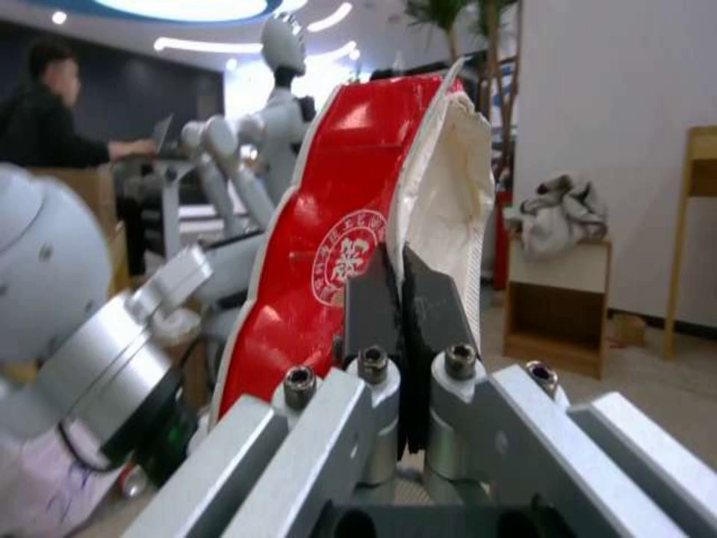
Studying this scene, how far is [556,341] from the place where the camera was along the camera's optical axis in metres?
1.65

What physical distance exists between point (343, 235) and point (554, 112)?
2639 millimetres

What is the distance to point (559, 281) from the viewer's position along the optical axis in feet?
5.05

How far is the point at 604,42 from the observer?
2127 mm

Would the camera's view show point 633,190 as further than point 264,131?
Yes

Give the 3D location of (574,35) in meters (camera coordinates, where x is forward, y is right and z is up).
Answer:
(2.235, 1.322, 1.086)

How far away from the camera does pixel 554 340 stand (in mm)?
1664

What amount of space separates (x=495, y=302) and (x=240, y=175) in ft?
6.05

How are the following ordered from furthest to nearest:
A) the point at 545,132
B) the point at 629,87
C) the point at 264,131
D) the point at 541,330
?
the point at 545,132 → the point at 629,87 → the point at 541,330 → the point at 264,131

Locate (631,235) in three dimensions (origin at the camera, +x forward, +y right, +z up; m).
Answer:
(2.101, 1.572, 0.152)

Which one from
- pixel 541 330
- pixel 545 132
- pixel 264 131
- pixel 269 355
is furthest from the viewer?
pixel 545 132

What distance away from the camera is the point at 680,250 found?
161.8cm

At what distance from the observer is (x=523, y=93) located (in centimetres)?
247.6

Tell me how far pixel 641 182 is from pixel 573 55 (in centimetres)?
70.6

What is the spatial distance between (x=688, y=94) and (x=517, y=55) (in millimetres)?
948

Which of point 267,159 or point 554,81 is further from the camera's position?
point 554,81

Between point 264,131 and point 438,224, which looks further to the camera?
point 264,131

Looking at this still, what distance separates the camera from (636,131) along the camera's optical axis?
6.734 ft

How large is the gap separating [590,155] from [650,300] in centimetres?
72.2

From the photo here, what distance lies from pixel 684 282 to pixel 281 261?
98.87 inches

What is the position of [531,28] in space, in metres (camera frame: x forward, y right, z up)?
(2.408, 1.136, 1.204)

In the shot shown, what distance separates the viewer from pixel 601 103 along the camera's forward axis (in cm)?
216.4

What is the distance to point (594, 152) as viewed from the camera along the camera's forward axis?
2210 millimetres
